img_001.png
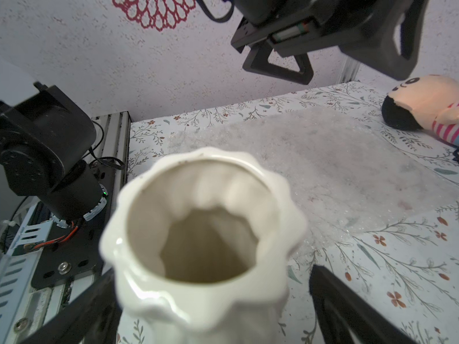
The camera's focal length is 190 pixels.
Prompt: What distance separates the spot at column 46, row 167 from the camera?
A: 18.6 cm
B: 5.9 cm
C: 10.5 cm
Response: A

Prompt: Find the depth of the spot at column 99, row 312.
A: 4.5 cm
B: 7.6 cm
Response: B

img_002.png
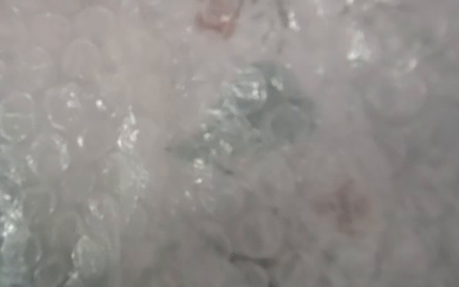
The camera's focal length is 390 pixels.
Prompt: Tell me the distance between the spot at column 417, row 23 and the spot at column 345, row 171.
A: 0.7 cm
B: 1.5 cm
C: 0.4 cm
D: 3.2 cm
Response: D

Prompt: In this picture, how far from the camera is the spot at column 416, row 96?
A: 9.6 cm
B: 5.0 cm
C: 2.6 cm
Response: A

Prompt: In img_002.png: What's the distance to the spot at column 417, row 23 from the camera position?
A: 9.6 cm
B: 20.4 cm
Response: A

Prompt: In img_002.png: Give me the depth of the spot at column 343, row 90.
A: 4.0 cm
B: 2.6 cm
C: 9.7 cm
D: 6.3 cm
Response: C

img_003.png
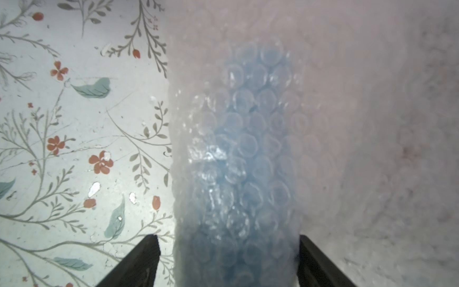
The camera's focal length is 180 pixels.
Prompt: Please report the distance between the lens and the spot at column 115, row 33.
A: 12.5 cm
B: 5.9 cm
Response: A

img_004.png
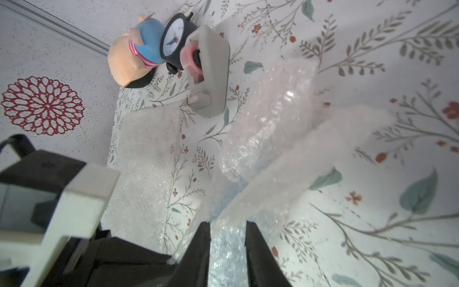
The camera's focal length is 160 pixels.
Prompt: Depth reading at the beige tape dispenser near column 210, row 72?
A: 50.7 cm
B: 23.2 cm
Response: B

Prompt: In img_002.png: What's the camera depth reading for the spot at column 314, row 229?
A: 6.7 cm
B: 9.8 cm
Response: B

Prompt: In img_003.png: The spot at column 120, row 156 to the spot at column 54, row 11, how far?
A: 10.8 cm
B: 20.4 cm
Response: A

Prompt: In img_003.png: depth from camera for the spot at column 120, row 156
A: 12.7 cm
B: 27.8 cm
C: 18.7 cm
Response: A

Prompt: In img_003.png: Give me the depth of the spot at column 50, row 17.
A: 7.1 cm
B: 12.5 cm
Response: B

